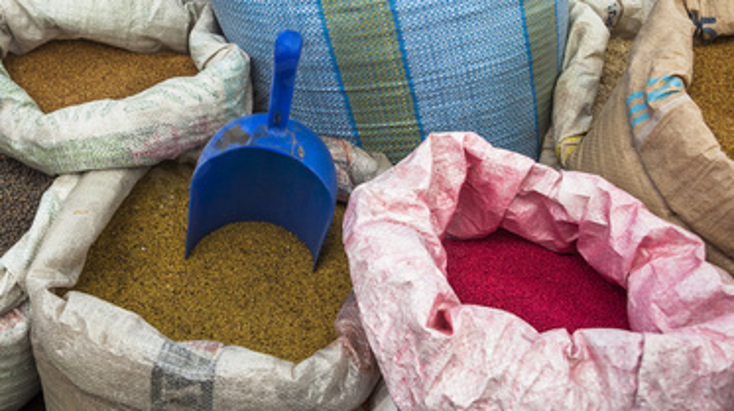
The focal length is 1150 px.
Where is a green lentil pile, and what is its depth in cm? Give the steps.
Location: (217, 274)
Opposite edges: (99, 238), (339, 309)
Size in pixels = √((339 - 99)² + (309 - 238)²) = 250 px
Physical size ≈ 32.3 cm
Depth = focal length · physical size / size in pixels = 1150 · 32.3 / 250 = 148.6 cm
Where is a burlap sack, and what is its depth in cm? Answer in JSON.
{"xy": [91, 122], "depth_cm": 153.8}
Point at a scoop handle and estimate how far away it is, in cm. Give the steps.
Location: (284, 77)
Opposite edges: (276, 128), (290, 30)
Size in pixels = √((290 - 276)² + (128 - 30)²) = 99 px
Physical size ≈ 11.5 cm
Depth = focal length · physical size / size in pixels = 1150 · 11.5 / 99 = 133.6 cm
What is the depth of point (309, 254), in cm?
151.7
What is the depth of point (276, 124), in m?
1.421
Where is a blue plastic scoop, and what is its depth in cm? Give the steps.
Location: (266, 168)
Opposite edges: (187, 256), (300, 36)
Size in pixels = √((300 - 187)² + (256 - 36)²) = 247 px
Physical size ≈ 31.4 cm
Depth = focal length · physical size / size in pixels = 1150 · 31.4 / 247 = 146.2 cm
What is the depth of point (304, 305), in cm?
145.5
